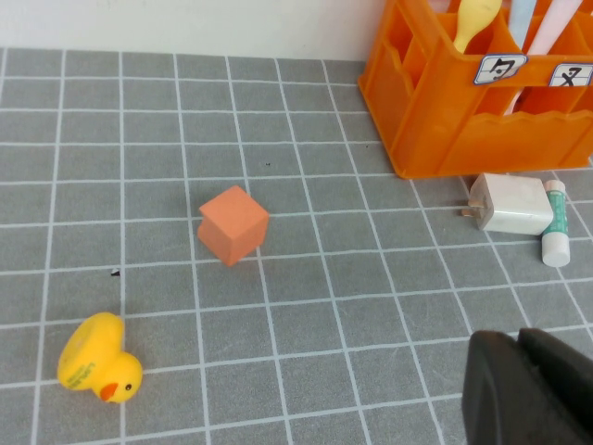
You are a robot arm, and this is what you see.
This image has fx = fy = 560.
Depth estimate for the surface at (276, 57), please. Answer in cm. 56.5 cm
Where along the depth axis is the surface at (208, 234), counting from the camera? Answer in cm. 40.3 cm
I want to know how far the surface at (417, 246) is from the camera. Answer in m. 0.452 m
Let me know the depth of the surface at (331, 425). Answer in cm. 35.4 cm
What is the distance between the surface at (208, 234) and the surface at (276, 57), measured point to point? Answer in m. 0.243 m
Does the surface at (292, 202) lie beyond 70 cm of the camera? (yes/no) no
